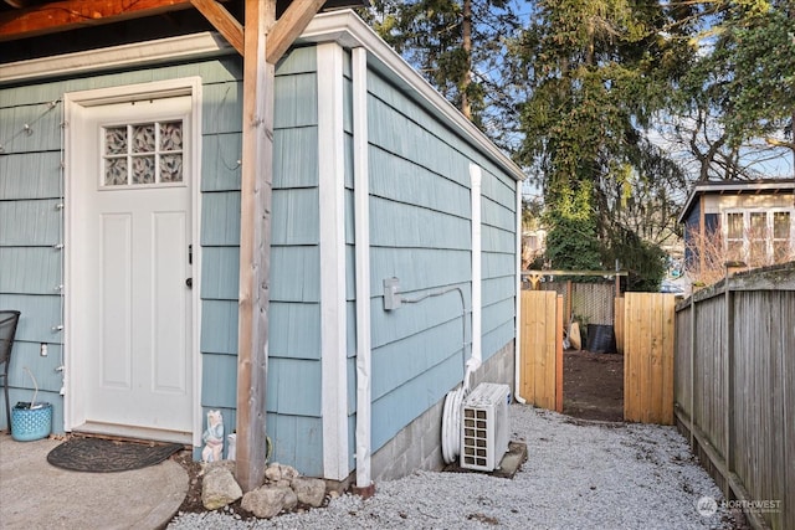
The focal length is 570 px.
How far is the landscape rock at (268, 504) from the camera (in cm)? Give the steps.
Endpoints: (242, 510), (291, 489)
Real span ≈ 23.9 cm
Span in the image = sqrt((291 - 242)^2 + (510 - 489)^2) = 53 px
Distance = focal length * real span / span in the image = 570 * 23.9 / 53 = 257.0 cm
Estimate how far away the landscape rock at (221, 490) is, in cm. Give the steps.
Endpoints: (201, 503), (239, 484)
Real span ≈ 19.2 cm
Span in the image = sqrt((239 - 201)^2 + (503 - 484)^2) = 42 px
Distance = focal length * real span / span in the image = 570 * 19.2 / 42 = 260.6 cm
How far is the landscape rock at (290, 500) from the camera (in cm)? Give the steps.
Endpoints: (290, 487), (289, 511)
Real span ≈ 11.2 cm
Span in the image = sqrt((290 - 289)^2 + (511 - 487)^2) = 24 px
Distance = focal length * real span / span in the image = 570 * 11.2 / 24 = 266.0 cm
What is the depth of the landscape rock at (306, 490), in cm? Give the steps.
Endpoints: (291, 485), (326, 485)
Real span ≈ 16.9 cm
Span in the image = 326 - 291 = 35 px
Distance = focal length * real span / span in the image = 570 * 16.9 / 35 = 275.2 cm
